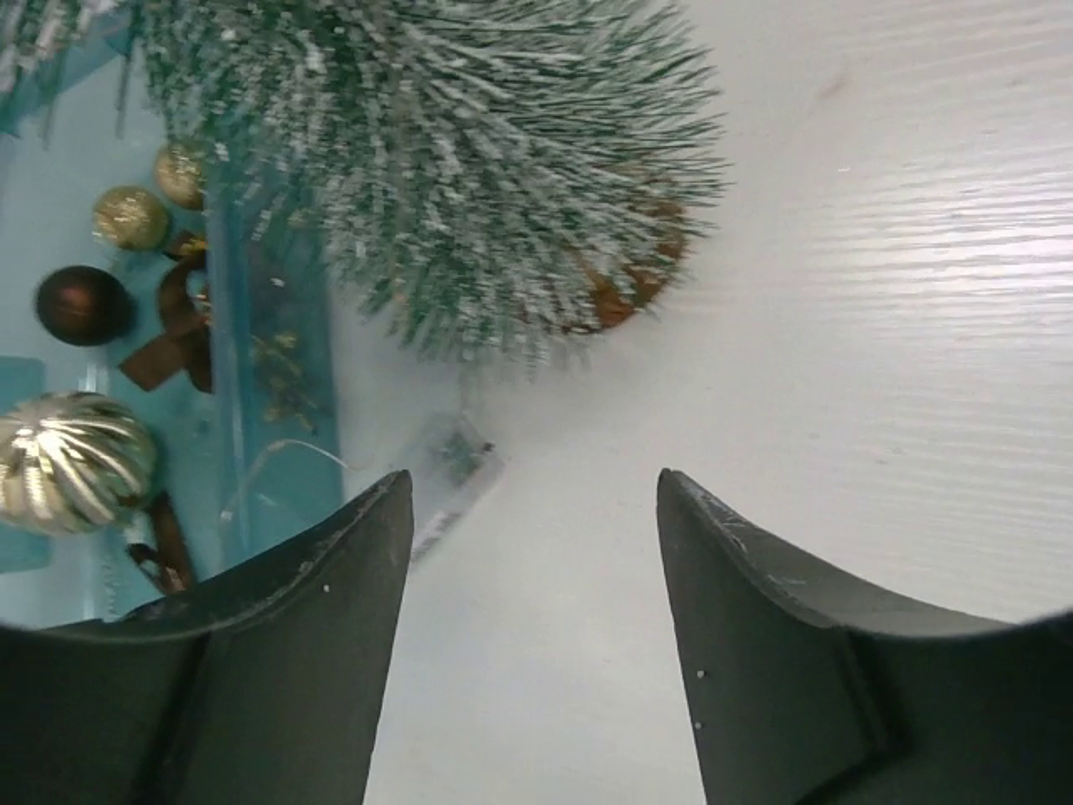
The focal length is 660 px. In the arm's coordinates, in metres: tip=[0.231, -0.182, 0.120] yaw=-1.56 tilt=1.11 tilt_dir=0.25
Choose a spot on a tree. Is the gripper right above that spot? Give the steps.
Tree: at (490, 151)
Where the gripper would land: (667, 499)
Offset right in the image ≈ -0.004 m
Offset up in the image ≈ 0.077 m
Image right, in the arm's axes = (cos(yaw), sin(yaw)) = (cos(-1.56), sin(-1.56)) = (0.011, -1.000)
Image up, in the arm's axes = (-sin(yaw), cos(yaw)) = (1.000, 0.011)
Move = offset right × image right + offset up × image up = -0.004 × (0.011, -1.000) + 0.077 × (1.000, 0.011) = (0.077, 0.005) m
Goal = tip + move = (0.231, -0.182) + (0.077, 0.005) = (0.308, -0.177) m
Length of the move = √(0.077² + 0.005²) = 0.077 m
Lined up (within 0.02 m)? 0.077 ≥ 0.02, so no
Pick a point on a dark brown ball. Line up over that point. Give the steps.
Dark brown ball: at (84, 306)
Where the gripper would land: (667, 499)
Offset right in the image ≈ -0.324 m
Offset up in the image ≈ 0.117 m
Image right, in the arm's axes = (cos(yaw), sin(yaw)) = (cos(-1.56), sin(-1.56)) = (0.011, -1.000)
Image up, in the arm's axes = (-sin(yaw), cos(yaw)) = (1.000, 0.011)
Move = offset right × image right + offset up × image up = -0.324 × (0.011, -1.000) + 0.117 × (1.000, 0.011) = (0.113, 0.325) m
Goal = tip + move = (0.231, -0.182) + (0.113, 0.325) = (0.344, 0.143) m
Length of the move = √(0.113² + 0.325²) = 0.344 m
Lined up before moving (within 0.02 m)? 0.344 ≥ 0.02, so no
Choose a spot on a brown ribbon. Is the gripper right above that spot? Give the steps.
Brown ribbon: at (180, 347)
Where the gripper would land: (667, 499)
Offset right in the image ≈ -0.246 m
Offset up in the image ≈ 0.084 m
Image right, in the arm's axes = (cos(yaw), sin(yaw)) = (cos(-1.56), sin(-1.56)) = (0.011, -1.000)
Image up, in the arm's axes = (-sin(yaw), cos(yaw)) = (1.000, 0.011)
Move = offset right × image right + offset up × image up = -0.246 × (0.011, -1.000) + 0.084 × (1.000, 0.011) = (0.081, 0.247) m
Goal = tip + move = (0.231, -0.182) + (0.081, 0.247) = (0.312, 0.065) m
Length of the move = √(0.081² + 0.247²) = 0.260 m
Lined up (within 0.02 m)? 0.260 ≥ 0.02, so no
